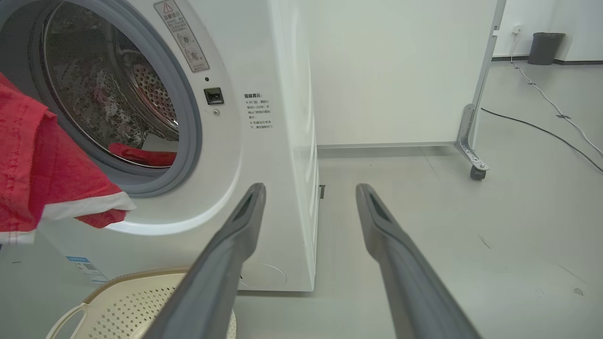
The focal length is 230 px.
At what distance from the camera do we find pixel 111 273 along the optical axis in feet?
1.688

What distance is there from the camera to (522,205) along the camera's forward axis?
26.66 inches

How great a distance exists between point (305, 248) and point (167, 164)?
31.4cm

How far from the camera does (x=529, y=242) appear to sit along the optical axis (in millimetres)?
570

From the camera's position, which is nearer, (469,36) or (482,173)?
(469,36)

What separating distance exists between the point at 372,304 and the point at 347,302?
52 millimetres

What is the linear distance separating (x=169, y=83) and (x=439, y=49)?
2.602 ft

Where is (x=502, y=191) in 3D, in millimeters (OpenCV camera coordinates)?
(657, 76, 739)

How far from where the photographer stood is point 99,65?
21.31 inches

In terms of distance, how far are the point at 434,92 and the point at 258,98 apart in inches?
30.03

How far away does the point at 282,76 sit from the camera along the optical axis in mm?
261

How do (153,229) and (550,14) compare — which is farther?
(550,14)

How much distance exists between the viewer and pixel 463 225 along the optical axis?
0.644 metres

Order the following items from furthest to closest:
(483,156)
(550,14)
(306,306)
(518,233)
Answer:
1. (550,14)
2. (483,156)
3. (518,233)
4. (306,306)

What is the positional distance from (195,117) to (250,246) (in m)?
0.271

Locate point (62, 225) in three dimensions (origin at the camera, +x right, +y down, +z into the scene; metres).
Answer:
(-0.466, 0.111, 0.429)

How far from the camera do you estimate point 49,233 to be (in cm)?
44.9

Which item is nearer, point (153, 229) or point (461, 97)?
point (153, 229)

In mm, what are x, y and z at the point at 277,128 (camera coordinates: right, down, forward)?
(-29, -50, 287)

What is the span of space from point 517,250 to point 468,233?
0.109 m

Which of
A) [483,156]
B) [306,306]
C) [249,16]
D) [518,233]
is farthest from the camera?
[483,156]

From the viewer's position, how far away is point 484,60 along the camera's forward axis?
0.725 meters

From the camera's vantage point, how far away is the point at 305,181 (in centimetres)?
42.4
